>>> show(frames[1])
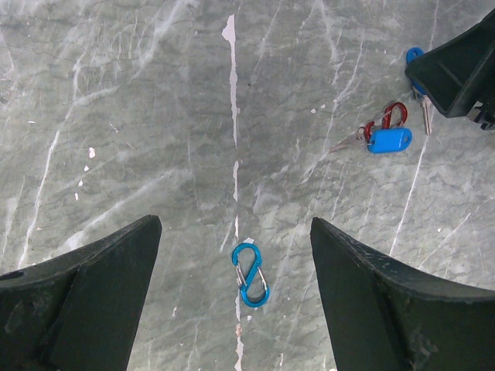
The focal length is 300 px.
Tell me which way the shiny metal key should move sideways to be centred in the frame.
left
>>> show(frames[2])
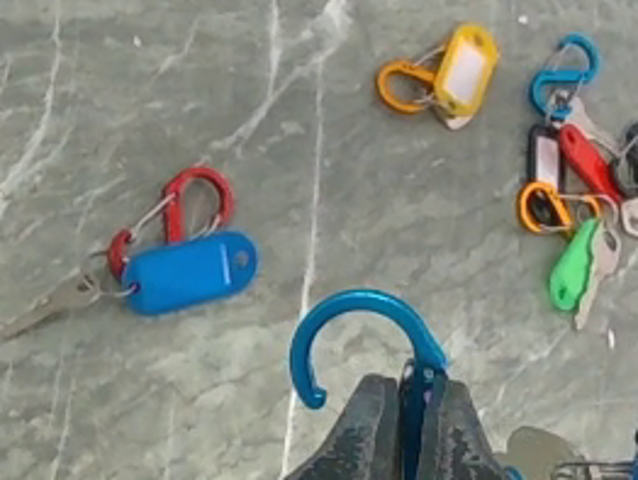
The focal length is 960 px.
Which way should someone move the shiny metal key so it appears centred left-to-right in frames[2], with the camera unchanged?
left
